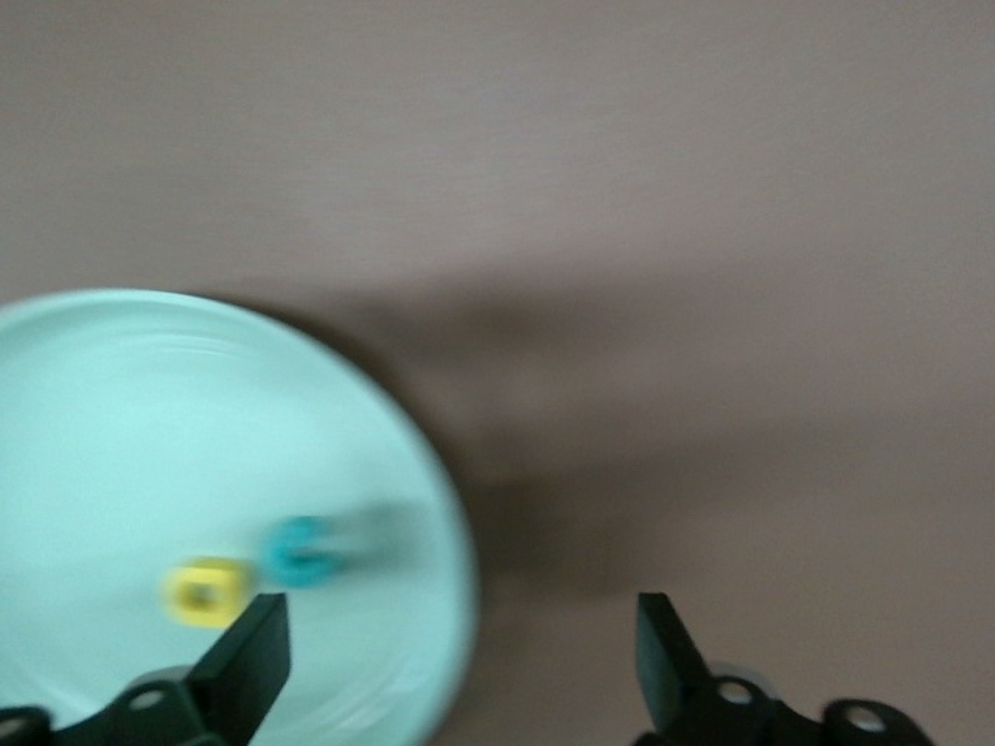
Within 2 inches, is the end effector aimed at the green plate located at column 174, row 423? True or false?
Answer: false
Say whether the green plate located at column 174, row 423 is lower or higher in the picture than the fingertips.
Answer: higher
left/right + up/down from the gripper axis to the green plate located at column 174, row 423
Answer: 4.0 inches left, then 1.7 inches up
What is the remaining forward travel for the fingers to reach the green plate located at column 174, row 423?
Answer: approx. 1.7 inches
